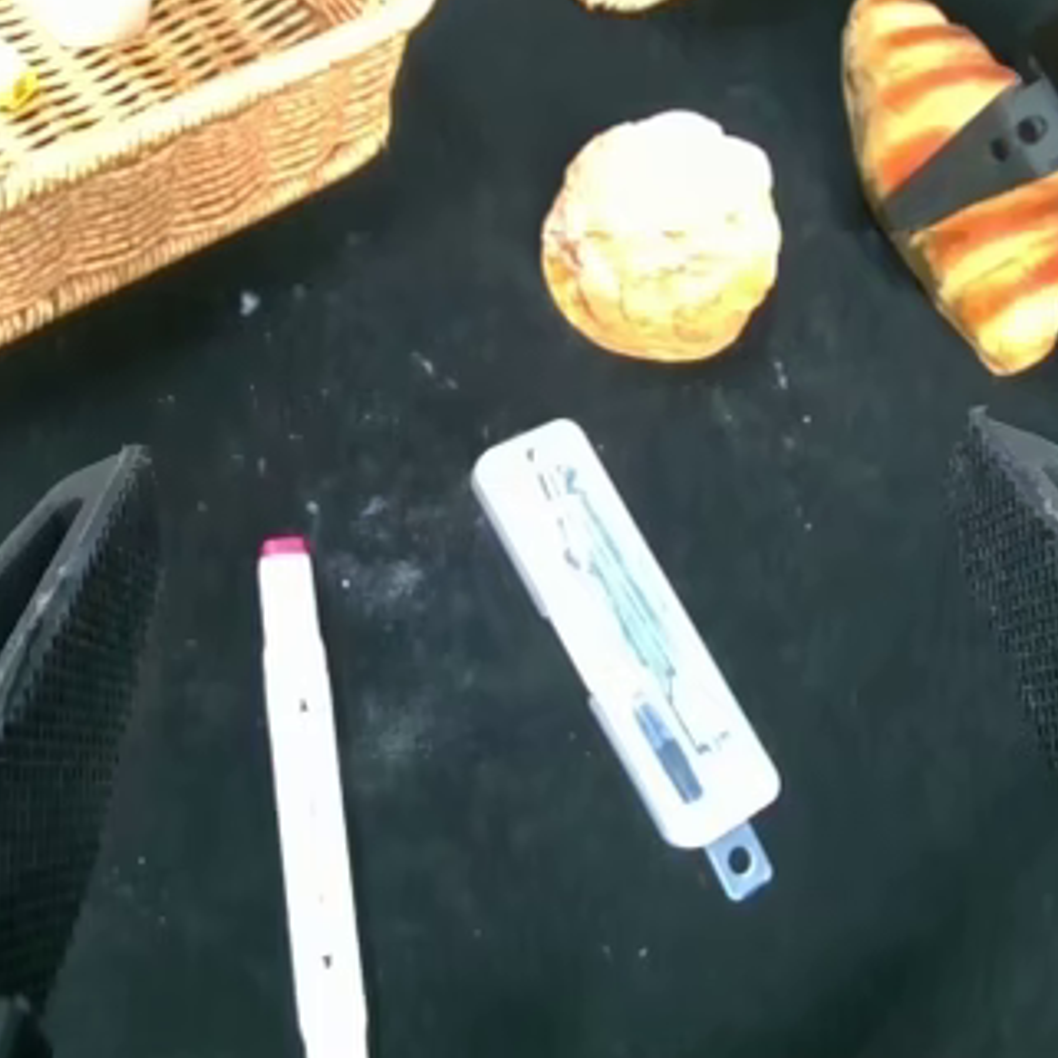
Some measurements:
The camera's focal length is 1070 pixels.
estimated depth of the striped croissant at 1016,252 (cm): 36.8
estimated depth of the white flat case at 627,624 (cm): 30.5
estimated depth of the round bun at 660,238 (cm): 31.3
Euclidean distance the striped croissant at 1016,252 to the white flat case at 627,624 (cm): 20.0
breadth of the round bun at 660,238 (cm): 7.3
